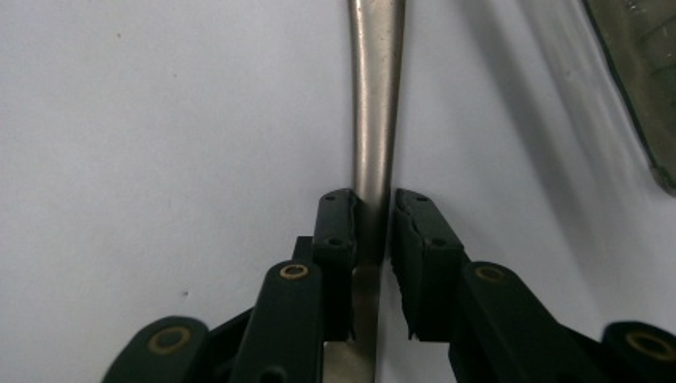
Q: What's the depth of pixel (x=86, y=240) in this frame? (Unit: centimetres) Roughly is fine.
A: 11
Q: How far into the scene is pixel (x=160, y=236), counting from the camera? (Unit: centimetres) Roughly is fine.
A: 11
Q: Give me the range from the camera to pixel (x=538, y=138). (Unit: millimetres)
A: 99
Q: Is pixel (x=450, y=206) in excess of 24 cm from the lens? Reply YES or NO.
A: NO
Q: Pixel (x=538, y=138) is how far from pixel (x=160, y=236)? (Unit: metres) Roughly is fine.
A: 0.12
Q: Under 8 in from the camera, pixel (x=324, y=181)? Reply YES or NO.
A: YES
